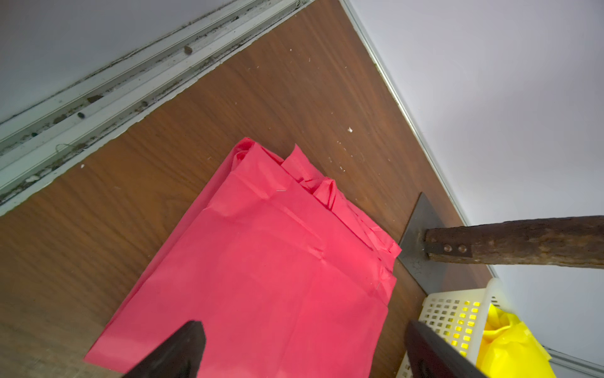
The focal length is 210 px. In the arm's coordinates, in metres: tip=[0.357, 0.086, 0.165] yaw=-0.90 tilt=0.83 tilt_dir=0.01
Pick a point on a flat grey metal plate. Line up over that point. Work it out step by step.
Flat grey metal plate: at (421, 229)
Spot straight below the gripper: (226, 276)
Error right in the image ≈ 0.366 m
Error up in the image ≈ 0.046 m
Image right, in the arm's axes = (cos(yaw), sin(yaw)) = (cos(-0.90), sin(-0.90)) = (0.622, -0.783)
Image up, in the arm's axes = (-sin(yaw), cos(yaw)) = (0.783, 0.622)
Move = error right × image right + error up × image up = 0.366 × (0.622, -0.783) + 0.046 × (0.783, 0.622) = (0.264, -0.258) m
Goal = tip + move = (0.357, 0.086) + (0.264, -0.258) = (0.621, -0.172) m
Distance to move = √(0.264² + (-0.258)²) = 0.369 m
Lined up already (within 0.02 m)? 0.369 ≥ 0.02, so no
